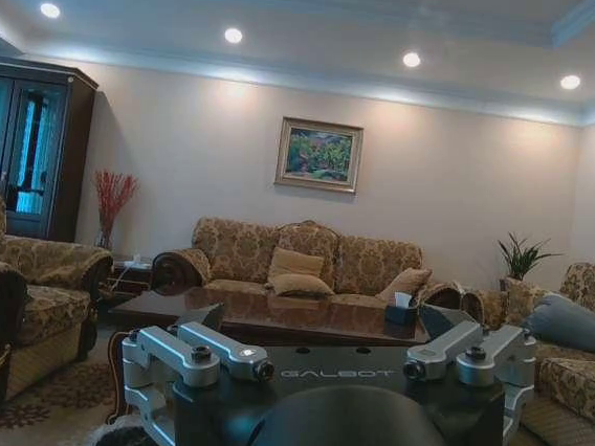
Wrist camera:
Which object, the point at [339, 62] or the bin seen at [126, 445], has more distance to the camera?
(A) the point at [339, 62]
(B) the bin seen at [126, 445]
A
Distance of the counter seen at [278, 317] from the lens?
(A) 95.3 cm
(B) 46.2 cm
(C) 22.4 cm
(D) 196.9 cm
D
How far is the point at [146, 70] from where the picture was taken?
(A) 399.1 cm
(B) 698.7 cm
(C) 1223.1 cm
A
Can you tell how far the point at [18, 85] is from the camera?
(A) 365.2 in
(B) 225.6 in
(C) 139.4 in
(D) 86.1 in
C
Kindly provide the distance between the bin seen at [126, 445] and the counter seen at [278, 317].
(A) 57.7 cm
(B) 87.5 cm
B
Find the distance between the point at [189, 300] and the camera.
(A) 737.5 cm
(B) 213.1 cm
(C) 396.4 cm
B
